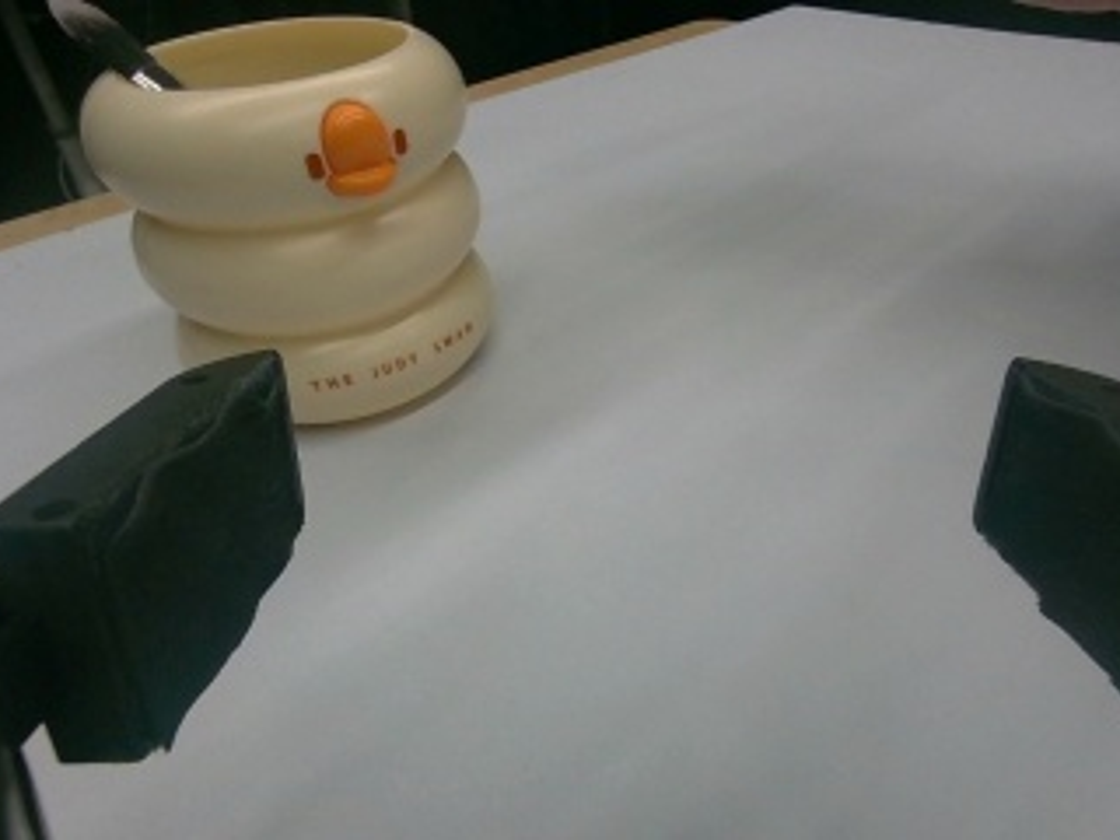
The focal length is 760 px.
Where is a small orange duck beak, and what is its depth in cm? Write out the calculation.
Position in the image: (355, 162)
Edges: (342, 193), (372, 111)
Apparent span = sqrt((372 - 342)**2 + (193 - 111)**2) = 87 px
True span ~ 2.1 cm
Depth = focal length * true span / apparent span = 760 * 2.1 / 87 = 18.3 cm
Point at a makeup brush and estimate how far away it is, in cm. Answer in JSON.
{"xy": [124, 61], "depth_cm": 19.7}
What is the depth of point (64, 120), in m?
1.40
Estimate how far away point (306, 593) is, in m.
0.19
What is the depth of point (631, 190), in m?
0.38
